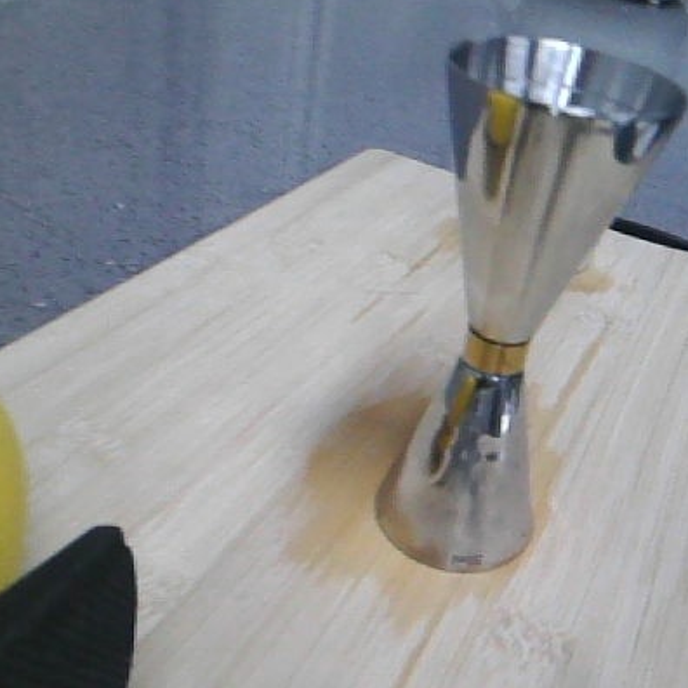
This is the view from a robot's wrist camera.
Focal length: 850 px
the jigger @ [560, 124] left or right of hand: Right.
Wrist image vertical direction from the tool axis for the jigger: Up.
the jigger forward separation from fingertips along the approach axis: 52 millimetres.
